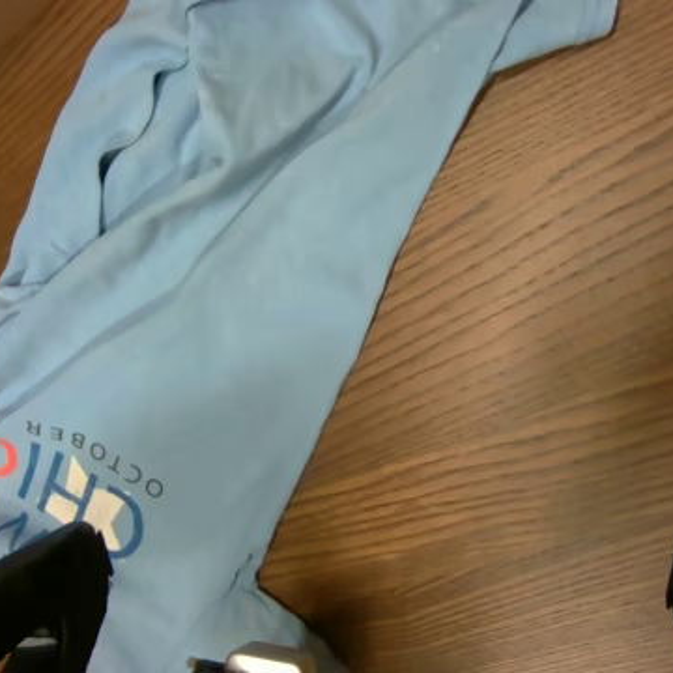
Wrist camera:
In the gripper's forward direction, the gap from the tips to the blue fabric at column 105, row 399 measures 31 centimeters.
Aligning the TCP with the blue fabric requires a shift to the left.
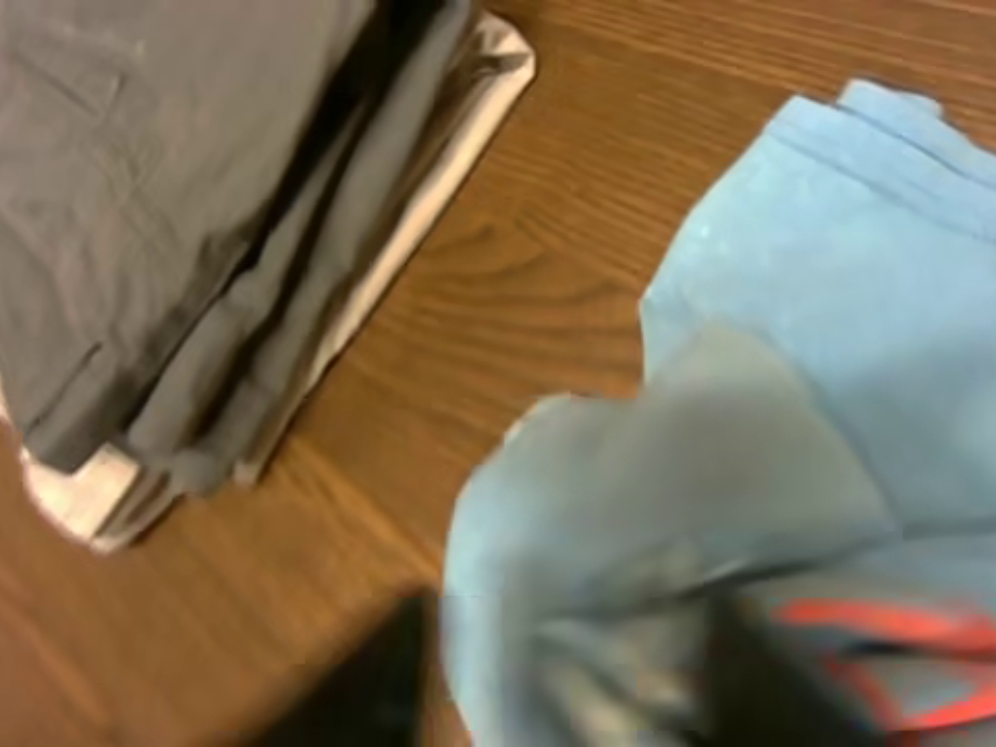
In the gripper's forward direction, the gap from the tips to the grey cloth at column 98, row 154 measures 22 centimeters.
Aligning the TCP with the grey cloth at column 98, row 154 requires a shift to the left.
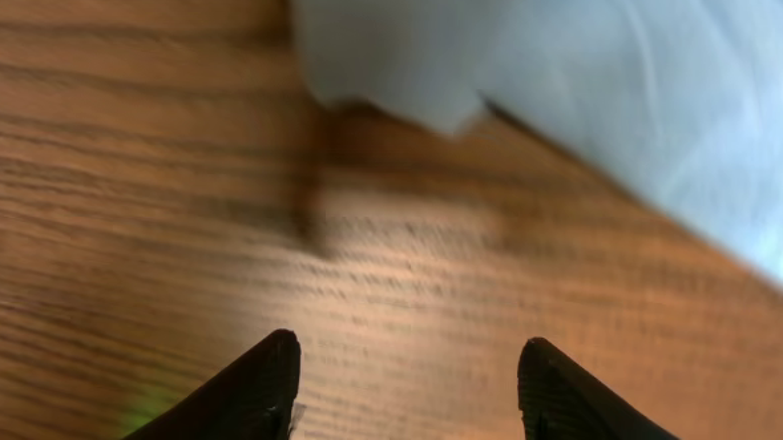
In the gripper's forward direction, the gap from the tips to the wrinkled blue fabric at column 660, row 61 measures 3 centimeters.
Aligning the TCP with the wrinkled blue fabric requires a shift to the right.
